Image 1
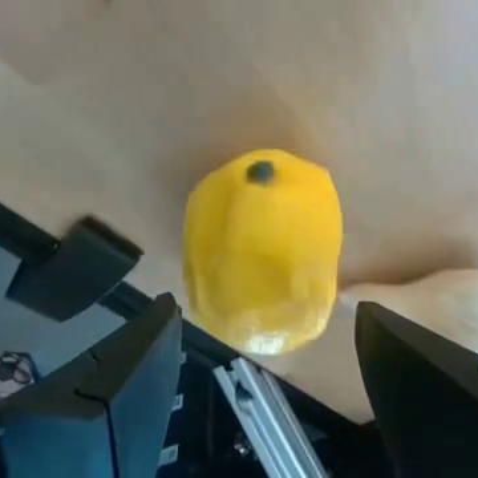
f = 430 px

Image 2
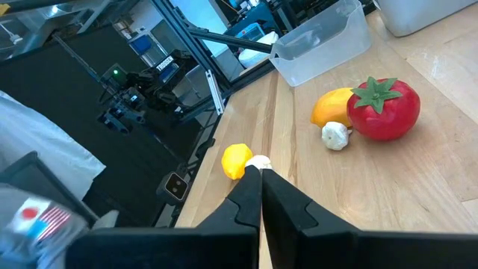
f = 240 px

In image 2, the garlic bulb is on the right.
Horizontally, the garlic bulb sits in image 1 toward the right.
